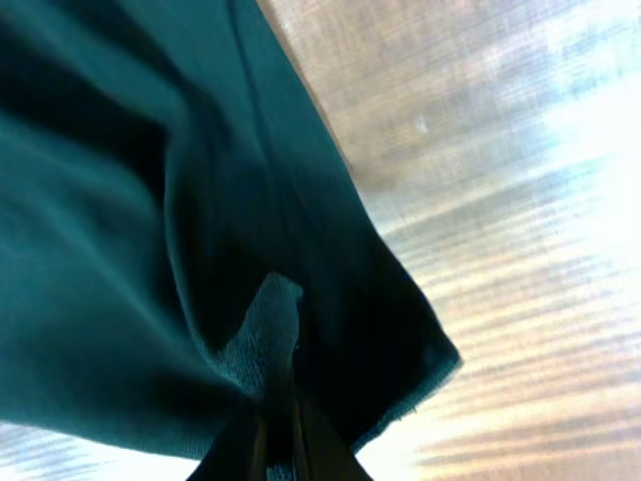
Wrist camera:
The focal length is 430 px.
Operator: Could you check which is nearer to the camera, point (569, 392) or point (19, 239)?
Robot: point (19, 239)
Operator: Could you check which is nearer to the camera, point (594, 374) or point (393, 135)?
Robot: point (393, 135)
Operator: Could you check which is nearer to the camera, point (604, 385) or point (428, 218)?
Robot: point (428, 218)
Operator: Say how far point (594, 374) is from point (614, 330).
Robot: ~0.9 inches
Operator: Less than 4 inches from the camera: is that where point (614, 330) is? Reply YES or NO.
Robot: NO
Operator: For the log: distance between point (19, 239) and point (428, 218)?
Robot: ~6.0 inches
